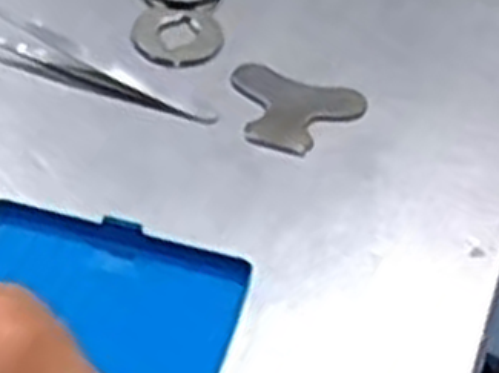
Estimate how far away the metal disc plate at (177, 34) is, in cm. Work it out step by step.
Opposite edges: (130, 34), (224, 41)
Actual size ≈ 4.4 cm
Apparent size = √((224 - 130)² + (41 - 34)²) = 94 px
Focal length ≈ 1180 px
Depth = focal length × actual size / apparent size = 1180 × 4.4 / 94 = 55.2 cm
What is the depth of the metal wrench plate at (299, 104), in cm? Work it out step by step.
Opposite edges: (230, 76), (365, 112)
Actual size ≈ 6.2 cm
Apparent size = √((365 - 230)² + (112 - 76)²) = 140 px
Depth = focal length × actual size / apparent size = 1180 × 6.2 / 140 = 52.3 cm
